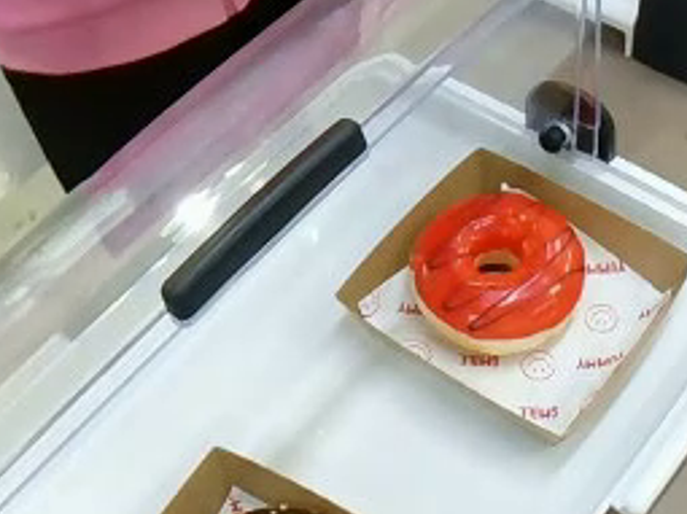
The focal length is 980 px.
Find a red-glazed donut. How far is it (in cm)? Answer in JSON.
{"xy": [497, 262], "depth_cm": 51.1}
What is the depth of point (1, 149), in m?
1.974
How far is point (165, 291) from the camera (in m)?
0.309
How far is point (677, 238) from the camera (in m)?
0.518
